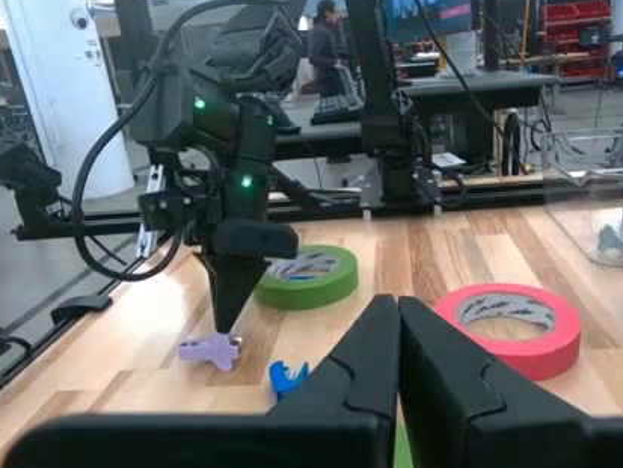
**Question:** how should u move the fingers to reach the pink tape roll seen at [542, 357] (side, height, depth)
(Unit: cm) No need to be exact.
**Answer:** 13 centimeters right, 16 centimeters down and 21 centimeters forward

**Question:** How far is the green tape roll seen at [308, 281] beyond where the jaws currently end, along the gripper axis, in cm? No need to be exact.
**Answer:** 37 centimeters

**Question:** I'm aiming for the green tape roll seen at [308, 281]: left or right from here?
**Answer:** left

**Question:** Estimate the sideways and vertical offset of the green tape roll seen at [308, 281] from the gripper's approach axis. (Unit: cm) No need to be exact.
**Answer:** 6 centimeters left and 17 centimeters down

